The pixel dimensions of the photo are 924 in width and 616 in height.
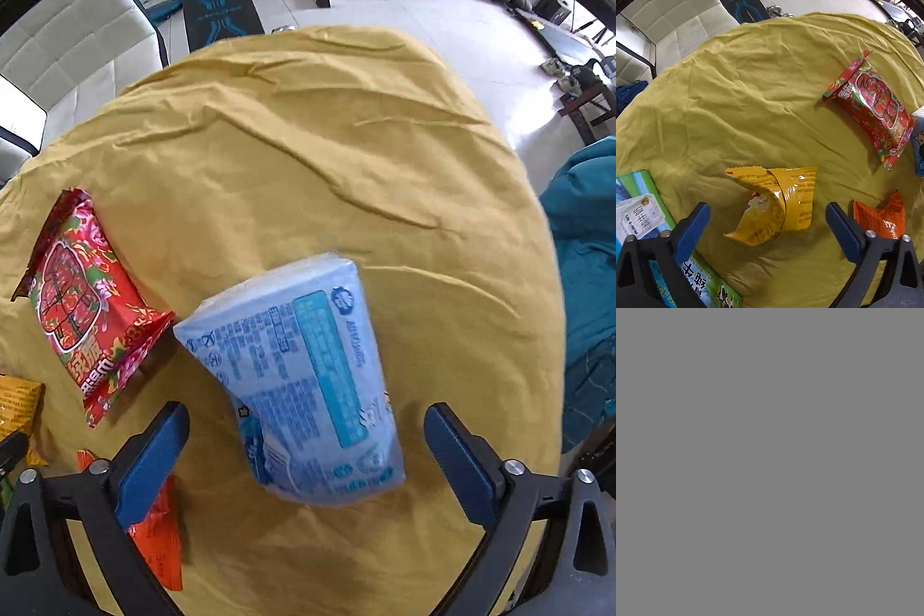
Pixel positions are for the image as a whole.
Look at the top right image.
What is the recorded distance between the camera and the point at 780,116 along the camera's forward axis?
131 millimetres

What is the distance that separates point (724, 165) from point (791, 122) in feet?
0.24

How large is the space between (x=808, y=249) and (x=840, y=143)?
12.7 cm

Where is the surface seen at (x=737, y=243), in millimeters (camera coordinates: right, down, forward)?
(-37, 101, 141)

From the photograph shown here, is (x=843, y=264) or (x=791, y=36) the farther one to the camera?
(x=843, y=264)

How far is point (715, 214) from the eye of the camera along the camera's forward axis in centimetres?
13.7

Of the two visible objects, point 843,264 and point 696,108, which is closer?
point 696,108

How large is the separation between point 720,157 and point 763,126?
5.0 centimetres

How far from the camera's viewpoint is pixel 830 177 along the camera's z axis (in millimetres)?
137

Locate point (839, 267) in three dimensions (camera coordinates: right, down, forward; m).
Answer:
(0.102, 0.160, 0.146)

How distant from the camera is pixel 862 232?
65 mm

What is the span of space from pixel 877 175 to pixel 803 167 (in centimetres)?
9.6

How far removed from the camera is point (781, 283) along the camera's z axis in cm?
14.7

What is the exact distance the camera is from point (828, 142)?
13.4cm

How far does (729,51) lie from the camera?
4.73 inches

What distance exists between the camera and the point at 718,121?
12.6cm
